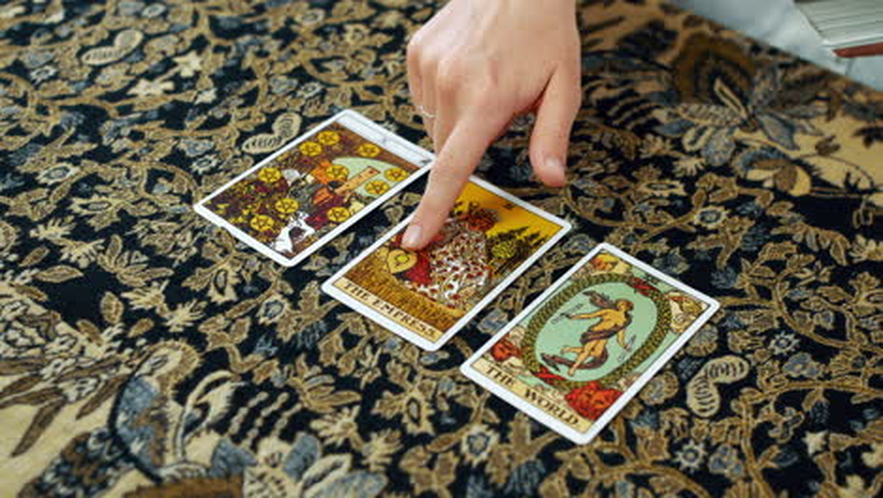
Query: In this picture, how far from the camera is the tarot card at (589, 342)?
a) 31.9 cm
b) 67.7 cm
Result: b)
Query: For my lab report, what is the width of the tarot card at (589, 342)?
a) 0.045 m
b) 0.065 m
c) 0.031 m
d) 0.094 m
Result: b)
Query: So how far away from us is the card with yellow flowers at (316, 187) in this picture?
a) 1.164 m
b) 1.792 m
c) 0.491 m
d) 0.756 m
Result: d)
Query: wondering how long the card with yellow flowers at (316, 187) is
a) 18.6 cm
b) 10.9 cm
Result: b)
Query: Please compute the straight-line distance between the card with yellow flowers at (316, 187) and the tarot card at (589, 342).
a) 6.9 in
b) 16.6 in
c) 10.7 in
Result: a)
